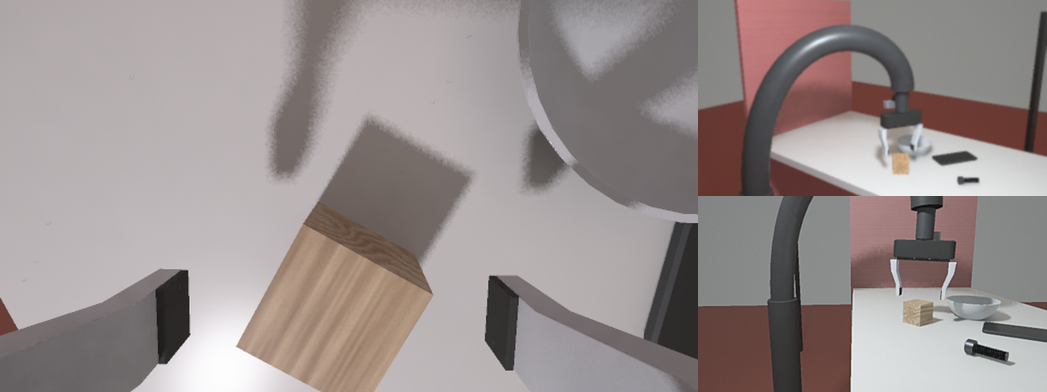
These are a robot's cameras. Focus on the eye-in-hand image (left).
<question>What's the range from the camera to the bowl seen at (x=624, y=94)?</question>
<answer>The bowl seen at (x=624, y=94) sits about 7.0in away.</answer>
<question>Along the viewing direction, how far away is the spot at pixel (x=2, y=108)?</question>
<answer>The spot at pixel (x=2, y=108) sits about 7.5in away.</answer>
<question>How far away does the spot at pixel (x=400, y=4) sit from the point where this was shot?</question>
<answer>Depth: 7.1in.</answer>
